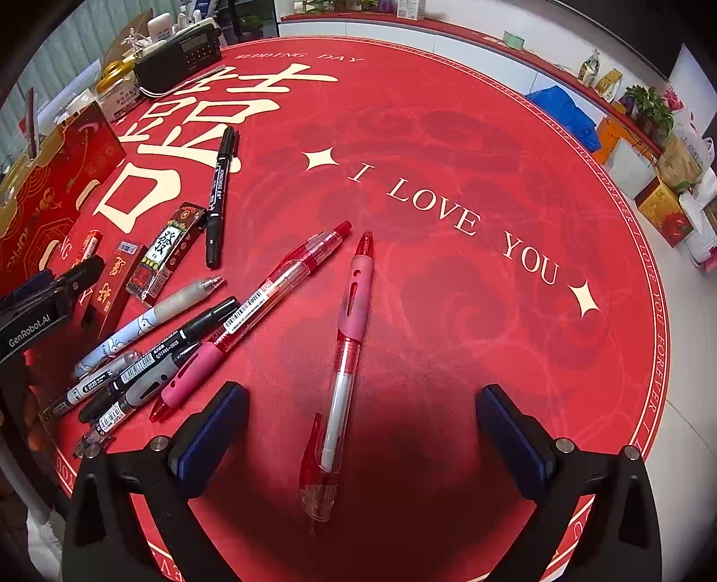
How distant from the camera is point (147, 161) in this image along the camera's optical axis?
0.592ft

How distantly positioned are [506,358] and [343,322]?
8.0 centimetres

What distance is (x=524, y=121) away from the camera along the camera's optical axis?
0.204 metres

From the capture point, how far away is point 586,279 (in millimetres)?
136

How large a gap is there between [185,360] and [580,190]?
0.306 m

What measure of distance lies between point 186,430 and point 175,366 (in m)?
0.050

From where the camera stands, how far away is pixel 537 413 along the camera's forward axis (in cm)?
10.8

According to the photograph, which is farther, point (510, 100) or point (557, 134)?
point (510, 100)

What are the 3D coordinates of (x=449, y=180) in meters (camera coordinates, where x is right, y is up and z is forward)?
(0.057, 0.082, 0.160)

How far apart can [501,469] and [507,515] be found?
27mm

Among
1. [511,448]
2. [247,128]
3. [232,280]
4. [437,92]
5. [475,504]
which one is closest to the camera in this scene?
[511,448]

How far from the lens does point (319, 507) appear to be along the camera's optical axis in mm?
91

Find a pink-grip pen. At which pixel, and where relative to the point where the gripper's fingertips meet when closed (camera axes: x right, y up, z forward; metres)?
(347, 353), offset (-0.007, 0.017, -0.017)

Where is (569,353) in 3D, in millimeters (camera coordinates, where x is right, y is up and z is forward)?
(115, -26, 119)

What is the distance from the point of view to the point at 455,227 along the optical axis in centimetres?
14.5

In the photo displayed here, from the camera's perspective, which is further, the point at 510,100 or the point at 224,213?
the point at 510,100

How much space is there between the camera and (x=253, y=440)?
104mm

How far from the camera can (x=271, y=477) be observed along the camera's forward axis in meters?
0.098

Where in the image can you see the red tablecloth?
[448, 134]
